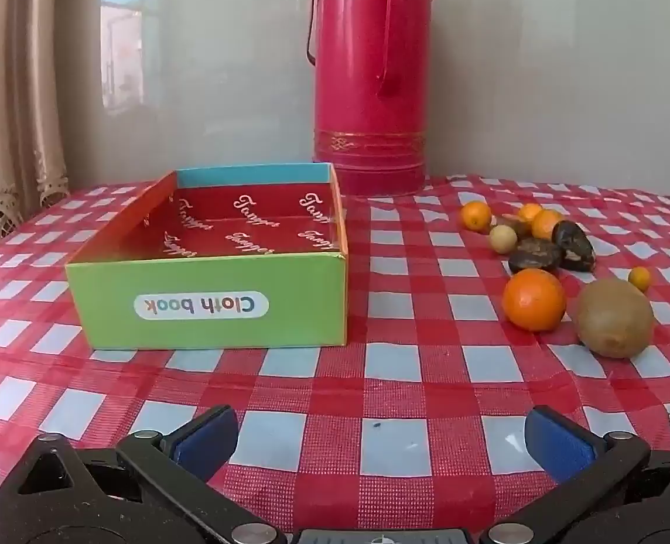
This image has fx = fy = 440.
distance from camera to pixel x=474, y=331 in cm?
about 25.7 cm
Find the distance between pixel x=200, y=51 and the camera. [cm]
about 58.9 cm
Checking: how far is pixel x=114, y=359 from my camera right now in cm?
about 23.2 cm
How far back from the lens is pixel x=149, y=343 in cm?
about 23.6 cm
Relative to pixel x=223, y=363, how far back does pixel x=366, y=210 sit in cm?
about 23.6 cm
I'd like the distance from the camera to pixel x=99, y=272. [cm]
about 21.3 cm
Now find how far pixel x=223, y=363 is from pixel x=366, y=210. [cm]
about 27.9 cm
